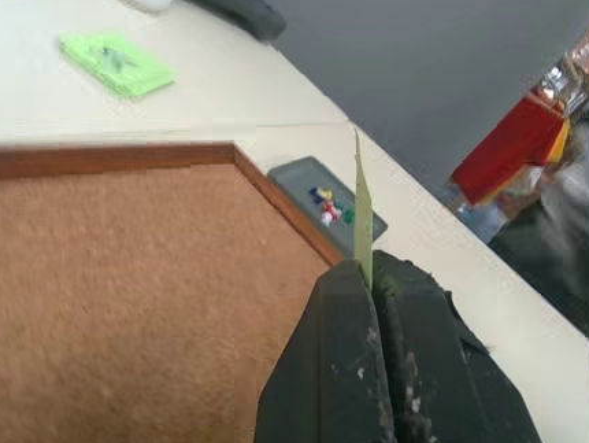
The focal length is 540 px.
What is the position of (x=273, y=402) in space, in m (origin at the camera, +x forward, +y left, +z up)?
(0.065, 0.003, -0.022)

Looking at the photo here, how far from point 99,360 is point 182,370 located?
0.103 ft

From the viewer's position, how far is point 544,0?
32.57 inches

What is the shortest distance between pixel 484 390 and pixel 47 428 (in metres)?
0.14

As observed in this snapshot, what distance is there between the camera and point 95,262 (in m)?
0.22

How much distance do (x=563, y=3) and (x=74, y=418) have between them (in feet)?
3.03

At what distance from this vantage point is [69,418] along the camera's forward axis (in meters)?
0.16

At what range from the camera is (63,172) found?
0.24 m

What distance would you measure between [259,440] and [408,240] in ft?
1.44

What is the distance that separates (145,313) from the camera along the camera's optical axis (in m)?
0.21

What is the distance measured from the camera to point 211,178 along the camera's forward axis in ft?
1.06

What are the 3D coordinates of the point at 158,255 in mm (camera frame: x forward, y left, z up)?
(241, 60, -15)

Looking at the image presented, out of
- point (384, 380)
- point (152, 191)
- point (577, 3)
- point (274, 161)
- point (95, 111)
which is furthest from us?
point (577, 3)

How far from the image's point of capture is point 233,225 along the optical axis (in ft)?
0.98

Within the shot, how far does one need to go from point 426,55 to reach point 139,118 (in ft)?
2.01

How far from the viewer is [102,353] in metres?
0.19

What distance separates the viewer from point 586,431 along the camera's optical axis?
16.64 inches

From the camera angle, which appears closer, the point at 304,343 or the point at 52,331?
the point at 304,343

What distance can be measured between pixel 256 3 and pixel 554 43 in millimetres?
498

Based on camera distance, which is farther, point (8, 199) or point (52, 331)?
point (8, 199)

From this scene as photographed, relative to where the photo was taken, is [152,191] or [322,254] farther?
[322,254]

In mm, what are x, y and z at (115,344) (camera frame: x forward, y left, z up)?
(192, 63, -43)

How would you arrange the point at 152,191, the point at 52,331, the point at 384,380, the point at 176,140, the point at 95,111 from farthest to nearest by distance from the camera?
the point at 176,140 > the point at 95,111 > the point at 152,191 > the point at 52,331 > the point at 384,380
